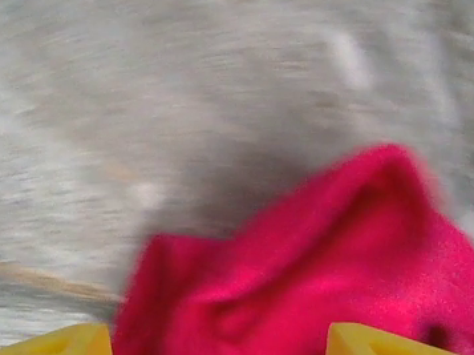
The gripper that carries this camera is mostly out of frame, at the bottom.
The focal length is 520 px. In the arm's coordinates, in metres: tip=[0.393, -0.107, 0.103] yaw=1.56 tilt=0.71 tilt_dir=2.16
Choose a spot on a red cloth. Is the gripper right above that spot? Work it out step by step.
Red cloth: pixel (223, 322)
Where the gripper would land: (54, 250)
Error right in the image ≈ 0.063 m
Error up in the image ≈ -0.036 m
Image right, in the arm's axes = (cos(yaw), sin(yaw)) = (cos(1.56), sin(1.56)) = (0.011, 1.000)
Image up, in the arm's axes = (-sin(yaw), cos(yaw)) = (-1.000, 0.011)
Move = error right × image right + error up × image up = 0.063 × (0.011, 1.000) + (-0.036) × (-1.000, 0.011) = (0.037, 0.063) m
Target = tip + move = (0.393, -0.107) + (0.037, 0.063) = (0.430, -0.044) m
Distance to move = √(0.037² + 0.063²) = 0.073 m
Lined up (within 0.02 m)? 0.073 ≥ 0.02, so no
